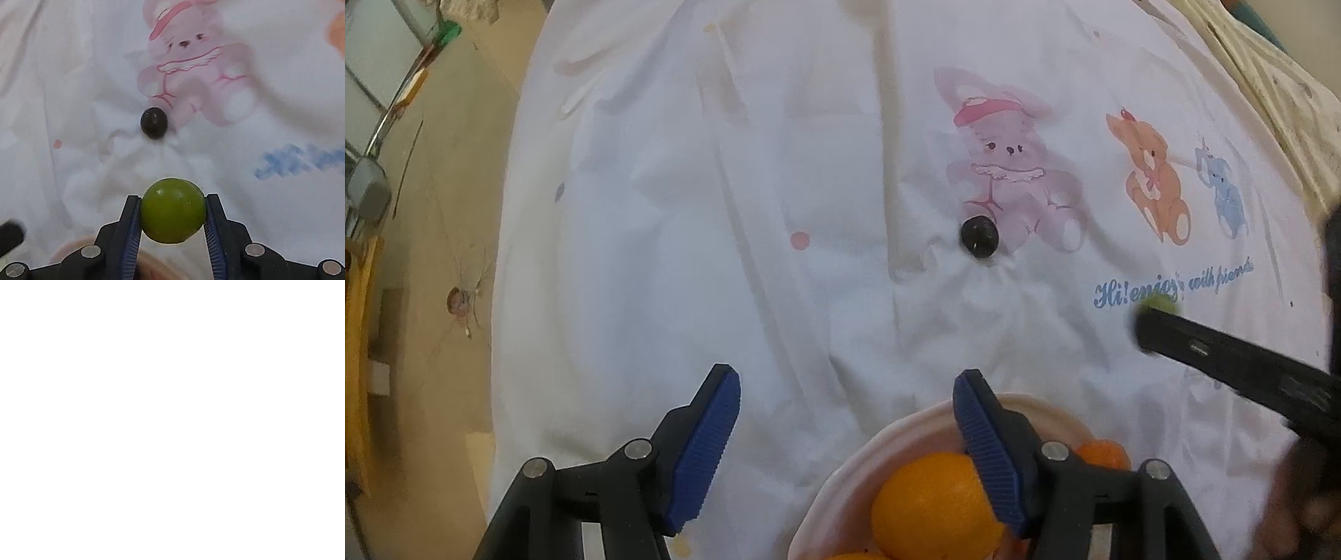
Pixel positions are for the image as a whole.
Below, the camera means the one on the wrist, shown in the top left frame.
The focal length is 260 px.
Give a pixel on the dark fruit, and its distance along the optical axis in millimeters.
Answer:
(154, 122), 210 millimeters

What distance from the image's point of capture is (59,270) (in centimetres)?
6.4

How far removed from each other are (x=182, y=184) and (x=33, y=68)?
0.923 ft

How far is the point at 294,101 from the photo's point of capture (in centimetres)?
15.8

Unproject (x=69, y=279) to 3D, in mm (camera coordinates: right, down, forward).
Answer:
(-29, 39, 61)

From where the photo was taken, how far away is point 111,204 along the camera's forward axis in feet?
0.717

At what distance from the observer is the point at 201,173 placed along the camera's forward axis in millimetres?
188

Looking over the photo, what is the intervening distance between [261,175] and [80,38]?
9.47 inches

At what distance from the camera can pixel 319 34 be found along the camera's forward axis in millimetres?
153

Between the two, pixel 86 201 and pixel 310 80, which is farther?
pixel 86 201

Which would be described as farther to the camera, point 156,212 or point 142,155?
point 142,155

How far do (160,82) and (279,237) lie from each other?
0.155 meters

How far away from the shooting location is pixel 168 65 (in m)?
0.217

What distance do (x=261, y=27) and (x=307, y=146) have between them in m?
0.097

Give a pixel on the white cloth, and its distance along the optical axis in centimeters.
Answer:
(329, 215), 13.2 centimeters

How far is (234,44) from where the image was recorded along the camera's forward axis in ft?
0.616

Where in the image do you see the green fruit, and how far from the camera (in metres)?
(173, 210), 0.108 metres

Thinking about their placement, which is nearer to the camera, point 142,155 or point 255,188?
point 255,188

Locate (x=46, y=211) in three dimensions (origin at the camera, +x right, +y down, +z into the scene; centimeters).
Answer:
(-13.1, 7.5, 24.0)

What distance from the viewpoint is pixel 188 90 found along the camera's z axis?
205mm
